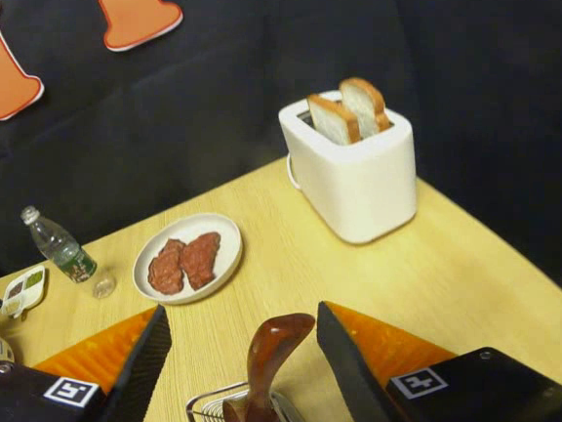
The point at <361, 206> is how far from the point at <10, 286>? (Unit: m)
0.851 m
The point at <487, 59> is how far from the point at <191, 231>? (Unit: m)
0.698 m
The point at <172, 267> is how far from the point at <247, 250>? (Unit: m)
0.127 m
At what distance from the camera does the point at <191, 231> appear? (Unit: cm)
55.1 cm
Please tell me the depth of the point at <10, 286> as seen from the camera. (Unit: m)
0.570 m
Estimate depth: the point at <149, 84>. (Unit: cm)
53.1 cm
